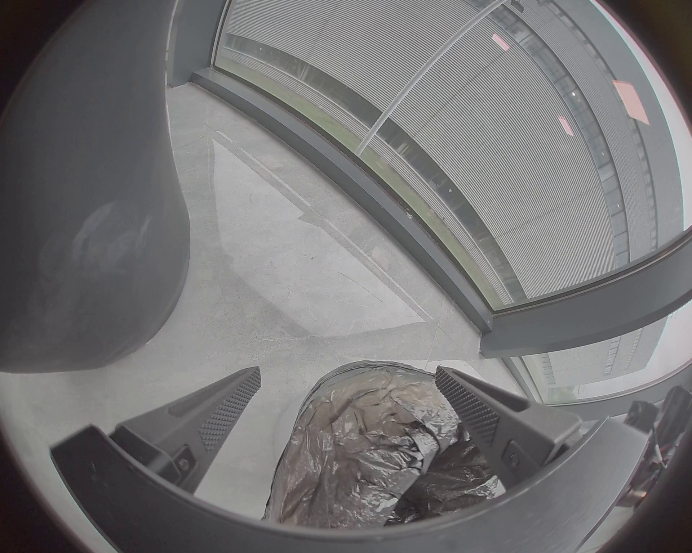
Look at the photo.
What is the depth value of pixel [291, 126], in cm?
35.6 cm from the camera.

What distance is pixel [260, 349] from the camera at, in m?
Close to 0.261 m.

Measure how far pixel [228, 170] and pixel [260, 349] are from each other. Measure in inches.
Best guess: 13.6 in.

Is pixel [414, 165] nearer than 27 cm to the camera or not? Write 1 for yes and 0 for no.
0

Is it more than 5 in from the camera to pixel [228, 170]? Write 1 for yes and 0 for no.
1

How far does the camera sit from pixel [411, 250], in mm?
It's about 465 mm away.

